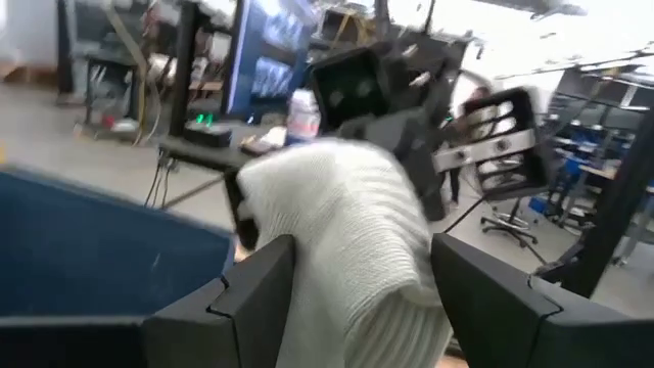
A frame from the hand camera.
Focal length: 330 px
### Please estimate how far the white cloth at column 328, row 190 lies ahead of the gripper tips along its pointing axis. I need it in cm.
0.5 cm.

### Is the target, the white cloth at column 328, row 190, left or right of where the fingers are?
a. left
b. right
a. left

